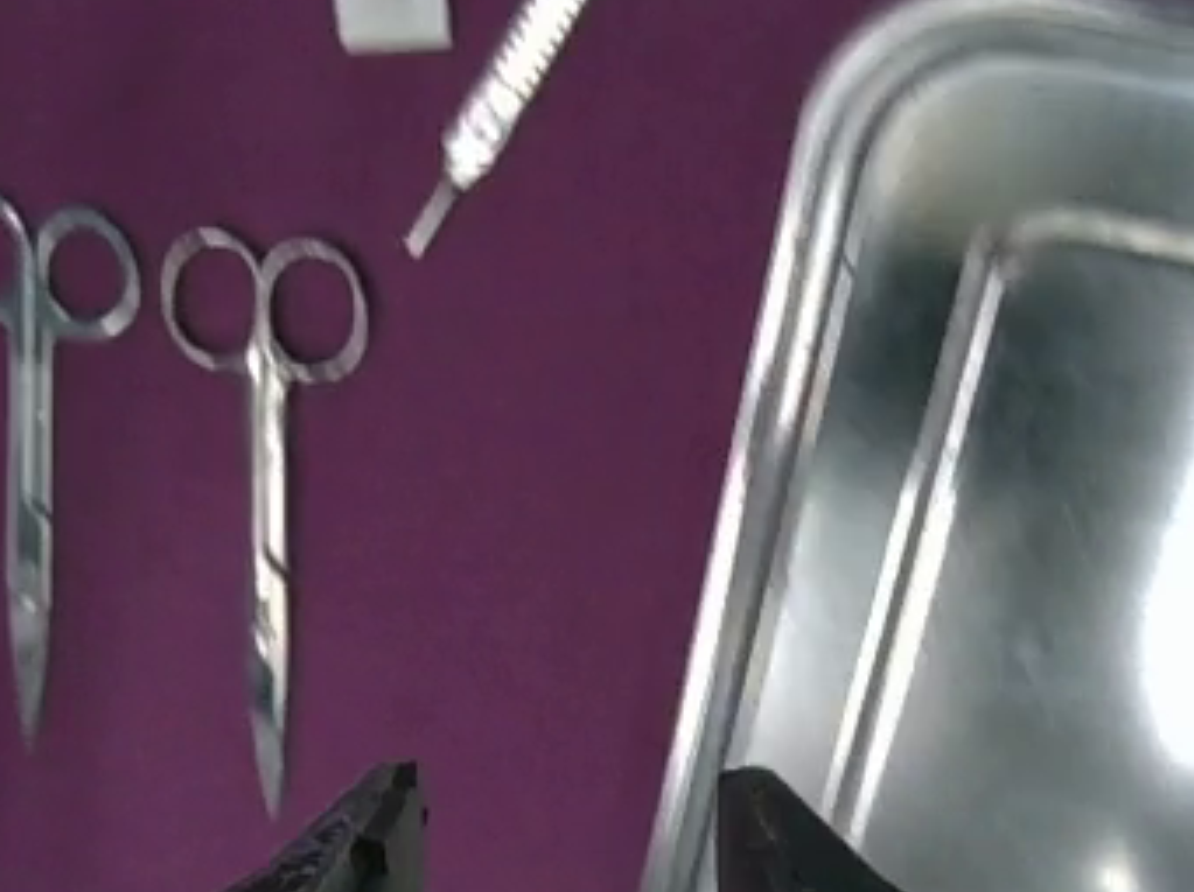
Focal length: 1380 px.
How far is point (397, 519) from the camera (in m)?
0.307
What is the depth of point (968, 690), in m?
0.286
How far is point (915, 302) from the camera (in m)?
0.265
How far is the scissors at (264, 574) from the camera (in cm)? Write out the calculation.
Actual span ≈ 13.0 cm
Opposite edges: (264, 253), (264, 795)
Span in the image = 795 − 253 = 542 px
Depth = focal length × actual span / span in the image = 1380 × 13.0 / 542 = 33.1 cm
